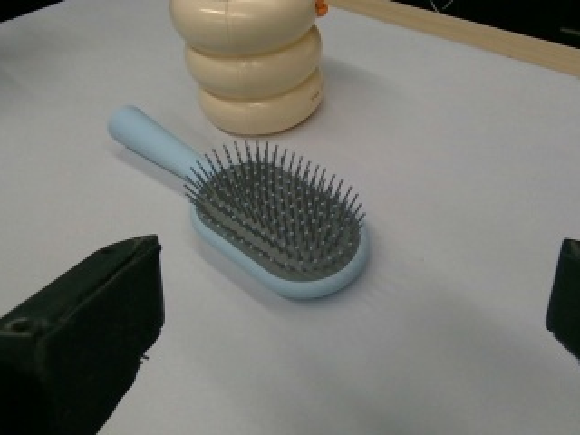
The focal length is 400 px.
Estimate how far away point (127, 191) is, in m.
0.28
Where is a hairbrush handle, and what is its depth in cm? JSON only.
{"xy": [135, 131], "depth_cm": 28.3}
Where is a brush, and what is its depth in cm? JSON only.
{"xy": [276, 212], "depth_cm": 22.6}
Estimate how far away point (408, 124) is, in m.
0.31
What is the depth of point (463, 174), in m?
0.27
